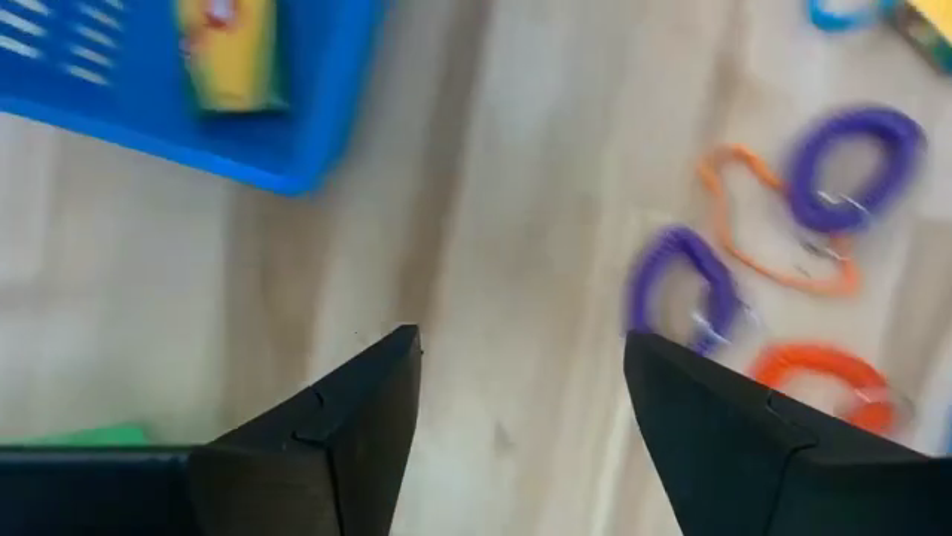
The photo shows the purple coil at <878, 121>, relative to the yellow Crayola crayon box at <226, 27>, on the right.
Along the image's vertical axis, the purple coil at <878, 121> is displaced from the yellow Crayola crayon box at <226, 27> in this direction: down.
To reach the purple coil at <878, 121>, the blue basket at <94, 79> would have to move horizontally in the image, toward the right.
